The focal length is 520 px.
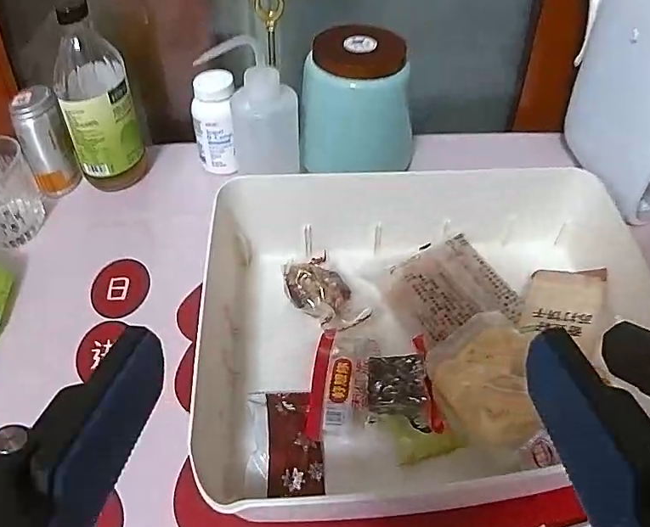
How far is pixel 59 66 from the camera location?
40.8 centimetres

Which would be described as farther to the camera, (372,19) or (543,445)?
(372,19)

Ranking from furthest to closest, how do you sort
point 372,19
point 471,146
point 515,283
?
1. point 471,146
2. point 372,19
3. point 515,283

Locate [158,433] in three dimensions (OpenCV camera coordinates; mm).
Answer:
(-119, 125, 351)

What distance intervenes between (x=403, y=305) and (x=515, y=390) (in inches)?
4.62

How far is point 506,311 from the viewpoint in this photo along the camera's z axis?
1.213 feet

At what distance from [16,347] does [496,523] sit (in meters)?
0.394

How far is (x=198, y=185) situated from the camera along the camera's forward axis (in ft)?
1.693

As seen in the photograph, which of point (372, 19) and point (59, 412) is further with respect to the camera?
point (372, 19)

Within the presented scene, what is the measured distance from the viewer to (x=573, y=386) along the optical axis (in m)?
0.093

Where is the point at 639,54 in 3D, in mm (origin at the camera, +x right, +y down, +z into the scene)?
(275, -174, 368)

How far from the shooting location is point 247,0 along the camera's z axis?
47.1 cm

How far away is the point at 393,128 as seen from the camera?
18.27 inches

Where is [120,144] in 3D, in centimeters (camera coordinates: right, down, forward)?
(-20.0, -11.1, 47.1)

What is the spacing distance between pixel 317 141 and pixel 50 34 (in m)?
0.319

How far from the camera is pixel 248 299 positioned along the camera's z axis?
0.421 metres

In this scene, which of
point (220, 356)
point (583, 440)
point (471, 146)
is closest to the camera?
point (583, 440)

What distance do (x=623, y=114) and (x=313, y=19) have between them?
0.324 metres

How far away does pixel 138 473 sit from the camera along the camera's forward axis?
1.079ft

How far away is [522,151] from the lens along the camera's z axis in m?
0.551

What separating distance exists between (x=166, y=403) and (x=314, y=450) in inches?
4.52

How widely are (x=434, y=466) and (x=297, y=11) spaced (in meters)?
0.437
